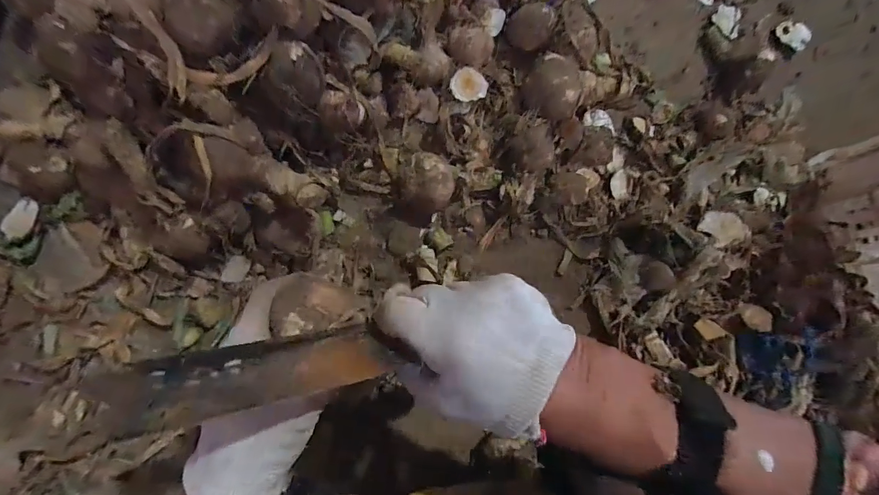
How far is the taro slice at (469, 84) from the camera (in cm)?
42.3
